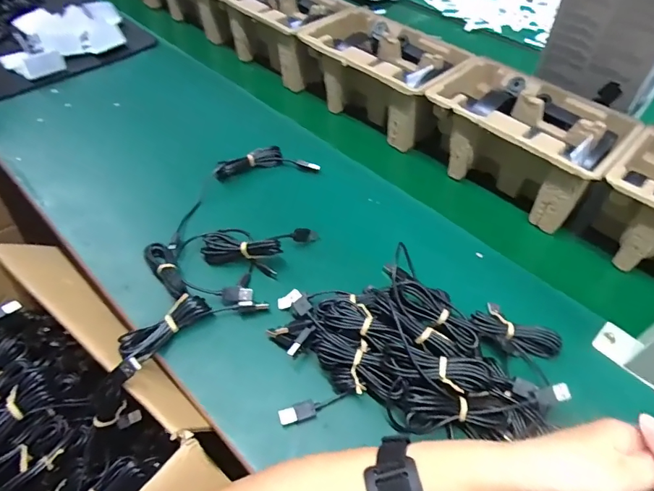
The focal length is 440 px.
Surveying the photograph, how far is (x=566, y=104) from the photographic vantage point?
1.772ft

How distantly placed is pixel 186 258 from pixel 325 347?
203 millimetres

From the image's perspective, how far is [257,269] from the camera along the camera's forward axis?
1.602 feet

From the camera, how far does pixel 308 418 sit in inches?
15.13

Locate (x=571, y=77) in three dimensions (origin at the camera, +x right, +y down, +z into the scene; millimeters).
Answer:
(359, -246, 625)

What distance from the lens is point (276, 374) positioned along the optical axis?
43.4cm

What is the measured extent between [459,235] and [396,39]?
0.33 m

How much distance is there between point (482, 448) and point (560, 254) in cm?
33.2

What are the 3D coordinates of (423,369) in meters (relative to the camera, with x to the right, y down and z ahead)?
(0.082, 0.105, 0.364)

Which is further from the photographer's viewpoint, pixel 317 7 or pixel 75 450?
pixel 317 7

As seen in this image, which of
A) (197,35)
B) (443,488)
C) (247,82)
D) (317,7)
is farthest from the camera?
(197,35)

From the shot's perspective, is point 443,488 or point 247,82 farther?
point 247,82

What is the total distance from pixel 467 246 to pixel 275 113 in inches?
13.66

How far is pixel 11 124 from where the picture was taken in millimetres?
635

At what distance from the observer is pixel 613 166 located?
0.45 meters

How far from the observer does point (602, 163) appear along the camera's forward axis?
0.46 m

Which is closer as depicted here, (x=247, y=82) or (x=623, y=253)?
(x=623, y=253)

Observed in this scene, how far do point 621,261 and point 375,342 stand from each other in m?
0.32

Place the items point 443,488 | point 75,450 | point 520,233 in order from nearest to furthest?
point 443,488 < point 75,450 < point 520,233

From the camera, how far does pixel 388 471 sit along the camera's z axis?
0.28 m

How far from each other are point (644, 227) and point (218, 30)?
0.74 m

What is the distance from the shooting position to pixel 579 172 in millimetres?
453

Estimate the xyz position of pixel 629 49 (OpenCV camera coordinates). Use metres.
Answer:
(0.405, -0.261, 0.565)
